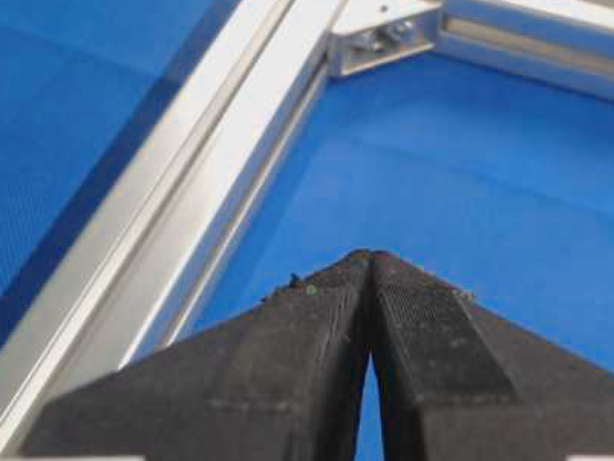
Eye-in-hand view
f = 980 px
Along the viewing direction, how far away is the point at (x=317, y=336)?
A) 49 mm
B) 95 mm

B)

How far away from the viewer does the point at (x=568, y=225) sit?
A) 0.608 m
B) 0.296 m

B)

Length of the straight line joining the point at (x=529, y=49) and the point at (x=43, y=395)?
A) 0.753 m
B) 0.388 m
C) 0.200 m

C)

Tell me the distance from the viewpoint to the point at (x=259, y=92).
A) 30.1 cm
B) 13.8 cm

A)

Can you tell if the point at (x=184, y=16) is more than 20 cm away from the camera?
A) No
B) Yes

B)

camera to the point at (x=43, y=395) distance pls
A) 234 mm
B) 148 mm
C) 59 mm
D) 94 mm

A)

